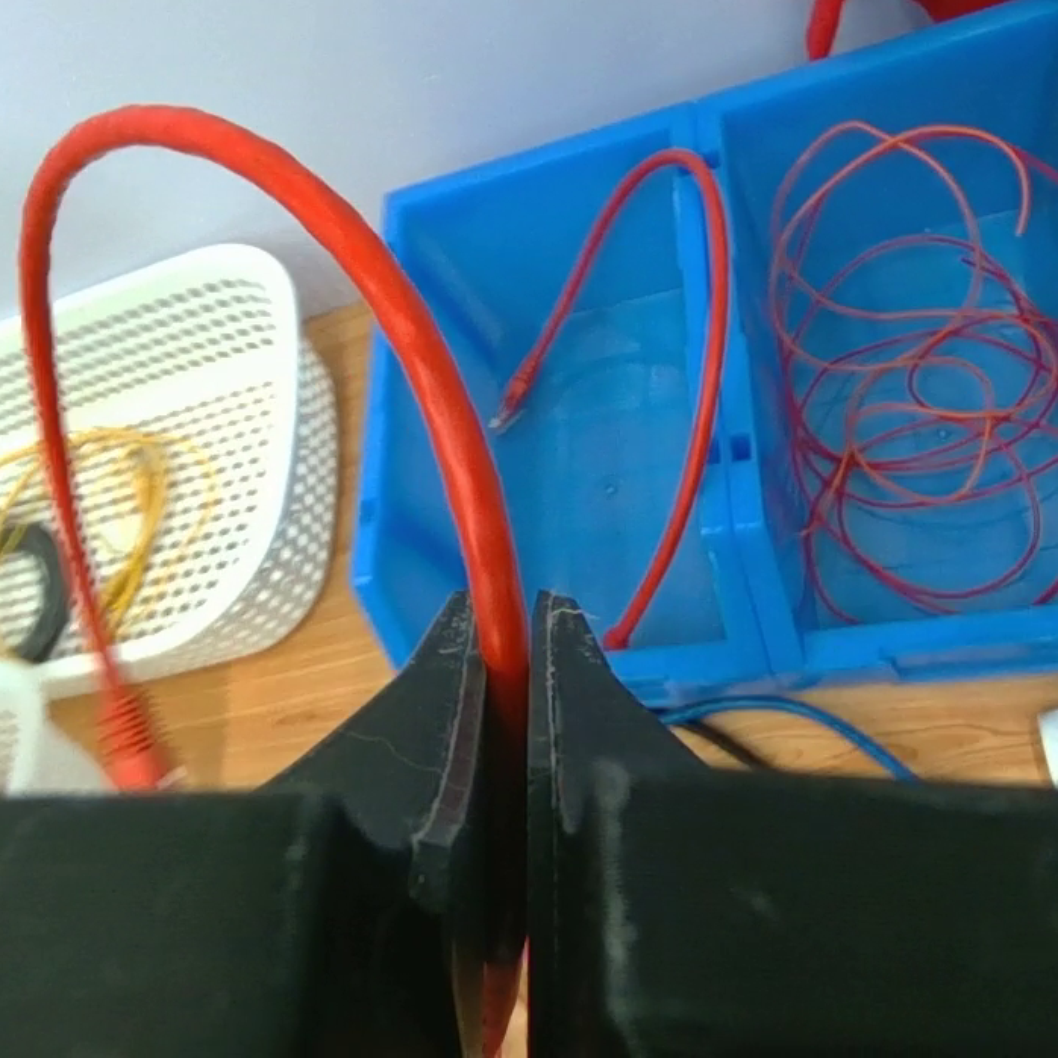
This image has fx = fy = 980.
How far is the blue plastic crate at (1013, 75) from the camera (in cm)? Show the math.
Physical size ≈ 25.0 cm
Edge pixels: (742, 87), (922, 678)
Size in pixels = √((922 − 742)² + (678 − 87)²) = 618 px
Distance = focal length × physical size / size in pixels = 980 × 25.0 / 618 = 39.6 cm
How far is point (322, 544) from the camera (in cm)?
51.4
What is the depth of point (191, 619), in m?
0.443
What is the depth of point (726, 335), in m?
0.360
